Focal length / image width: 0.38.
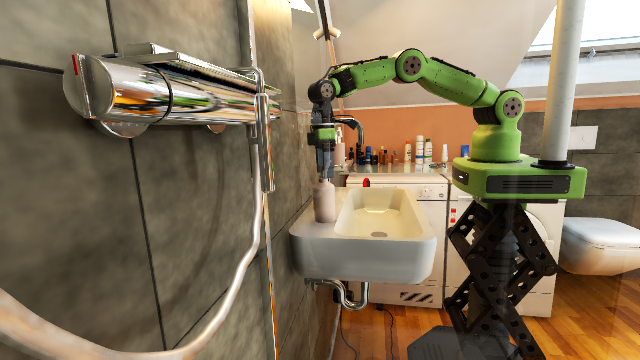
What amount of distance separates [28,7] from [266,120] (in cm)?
19.0

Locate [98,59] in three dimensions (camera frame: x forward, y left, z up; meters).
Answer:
(0.163, 0.131, 0.071)

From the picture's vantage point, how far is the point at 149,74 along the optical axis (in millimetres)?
192

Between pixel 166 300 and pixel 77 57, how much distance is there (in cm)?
26.5

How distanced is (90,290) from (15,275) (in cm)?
5.8

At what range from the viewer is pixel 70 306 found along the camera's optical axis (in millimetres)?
217

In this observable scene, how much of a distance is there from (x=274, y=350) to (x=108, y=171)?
528 millimetres

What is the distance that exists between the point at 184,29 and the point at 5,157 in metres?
0.246

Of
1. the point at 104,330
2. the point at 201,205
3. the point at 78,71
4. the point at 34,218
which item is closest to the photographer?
the point at 78,71

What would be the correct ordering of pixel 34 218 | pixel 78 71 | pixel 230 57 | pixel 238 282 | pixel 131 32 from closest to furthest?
pixel 78 71
pixel 34 218
pixel 131 32
pixel 238 282
pixel 230 57

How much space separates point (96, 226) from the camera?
238 mm

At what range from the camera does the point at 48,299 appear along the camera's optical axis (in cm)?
20.3

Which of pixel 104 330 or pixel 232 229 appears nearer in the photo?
pixel 104 330

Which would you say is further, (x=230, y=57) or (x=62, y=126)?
(x=230, y=57)

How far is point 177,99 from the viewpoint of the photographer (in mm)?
213

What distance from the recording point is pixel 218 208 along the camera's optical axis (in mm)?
423

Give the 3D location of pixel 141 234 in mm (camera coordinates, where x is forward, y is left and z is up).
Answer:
(284, 184, -56)

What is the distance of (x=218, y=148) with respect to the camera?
424mm

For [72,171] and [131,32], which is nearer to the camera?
[72,171]

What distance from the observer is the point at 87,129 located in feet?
0.757

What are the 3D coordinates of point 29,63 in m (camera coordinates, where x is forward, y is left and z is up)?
(0.192, 0.203, 0.081)

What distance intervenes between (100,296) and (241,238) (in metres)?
0.260

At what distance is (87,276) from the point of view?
230 millimetres
